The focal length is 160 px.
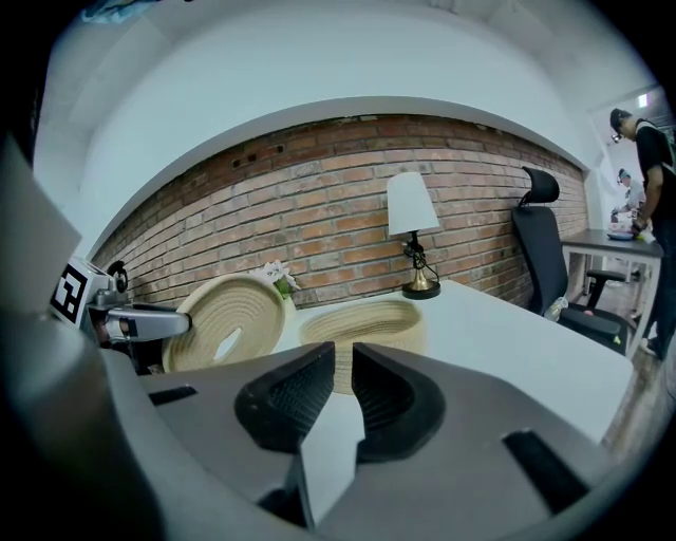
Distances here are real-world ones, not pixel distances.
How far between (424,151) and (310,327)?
0.748 meters

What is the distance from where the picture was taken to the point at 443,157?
52.8 centimetres

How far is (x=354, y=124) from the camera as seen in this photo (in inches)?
20.11

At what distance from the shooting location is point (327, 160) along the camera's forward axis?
1.757ft

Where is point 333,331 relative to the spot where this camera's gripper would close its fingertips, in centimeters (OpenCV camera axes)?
(-0.7, 7.4, 20.0)

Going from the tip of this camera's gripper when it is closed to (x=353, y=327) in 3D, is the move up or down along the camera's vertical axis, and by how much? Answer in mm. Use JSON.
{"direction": "down", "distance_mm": 69}

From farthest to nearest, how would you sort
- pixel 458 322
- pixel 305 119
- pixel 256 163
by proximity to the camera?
pixel 256 163
pixel 305 119
pixel 458 322

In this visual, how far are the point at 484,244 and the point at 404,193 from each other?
501 millimetres

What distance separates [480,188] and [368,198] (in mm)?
541

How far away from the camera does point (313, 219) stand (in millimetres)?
566

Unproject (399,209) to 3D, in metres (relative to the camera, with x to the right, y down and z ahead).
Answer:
(0.175, -0.171, 0.440)

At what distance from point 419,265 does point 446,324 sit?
0.230 meters

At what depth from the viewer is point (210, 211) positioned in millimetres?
558

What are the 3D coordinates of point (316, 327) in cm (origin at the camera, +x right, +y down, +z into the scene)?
(-4.5, 11.2, 28.9)

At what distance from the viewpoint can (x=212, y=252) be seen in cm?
58.1

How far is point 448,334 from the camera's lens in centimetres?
27.8

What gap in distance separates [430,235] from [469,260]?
0.230 m

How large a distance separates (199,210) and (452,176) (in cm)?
111.2

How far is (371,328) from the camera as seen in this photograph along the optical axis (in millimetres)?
317

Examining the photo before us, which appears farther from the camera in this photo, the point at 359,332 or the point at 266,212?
the point at 266,212

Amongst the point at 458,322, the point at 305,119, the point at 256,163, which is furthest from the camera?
the point at 256,163

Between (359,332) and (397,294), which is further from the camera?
(397,294)

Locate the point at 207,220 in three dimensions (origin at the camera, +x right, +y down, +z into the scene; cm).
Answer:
(-57.5, -20.6, 56.3)

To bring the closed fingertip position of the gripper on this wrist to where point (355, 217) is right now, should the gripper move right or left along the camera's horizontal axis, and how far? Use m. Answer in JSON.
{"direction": "right", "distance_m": 0.063}

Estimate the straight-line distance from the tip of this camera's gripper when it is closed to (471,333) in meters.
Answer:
0.318

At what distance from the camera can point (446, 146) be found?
519mm

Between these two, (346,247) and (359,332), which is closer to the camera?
(359,332)
